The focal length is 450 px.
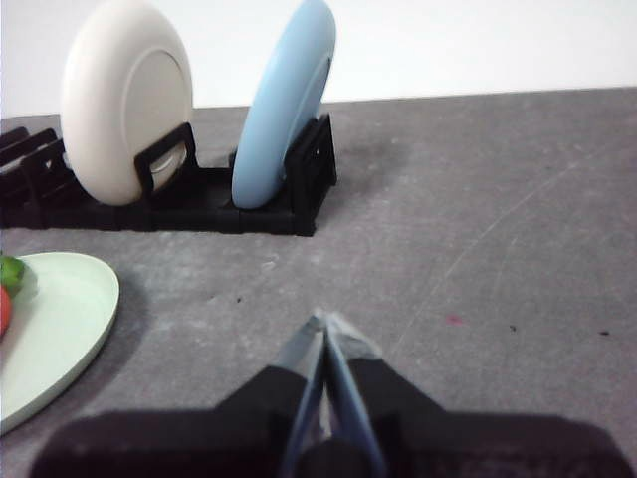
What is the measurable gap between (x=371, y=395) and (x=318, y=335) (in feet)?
0.101

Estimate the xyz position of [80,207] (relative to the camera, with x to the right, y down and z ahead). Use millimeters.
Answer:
(-265, -32, 485)

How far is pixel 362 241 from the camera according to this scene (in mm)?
409

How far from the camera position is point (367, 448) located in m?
0.077

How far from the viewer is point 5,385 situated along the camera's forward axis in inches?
11.41

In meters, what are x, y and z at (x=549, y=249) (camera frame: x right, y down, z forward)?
(0.179, 0.010, 0.362)

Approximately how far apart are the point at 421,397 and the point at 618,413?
0.708 ft

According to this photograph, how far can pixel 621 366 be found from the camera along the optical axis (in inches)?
10.33

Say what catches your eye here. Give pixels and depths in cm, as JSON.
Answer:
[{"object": "carrot", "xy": [5, 312], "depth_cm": 33.7}]

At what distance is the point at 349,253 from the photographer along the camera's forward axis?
39.6cm

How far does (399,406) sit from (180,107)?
49.2cm

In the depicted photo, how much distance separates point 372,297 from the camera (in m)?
0.342

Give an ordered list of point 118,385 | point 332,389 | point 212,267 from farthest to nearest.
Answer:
1. point 212,267
2. point 118,385
3. point 332,389

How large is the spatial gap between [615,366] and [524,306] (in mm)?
65

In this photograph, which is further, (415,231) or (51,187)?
(51,187)

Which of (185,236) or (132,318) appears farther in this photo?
(185,236)

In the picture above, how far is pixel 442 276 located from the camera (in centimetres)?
35.2

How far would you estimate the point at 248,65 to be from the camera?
77.4 centimetres
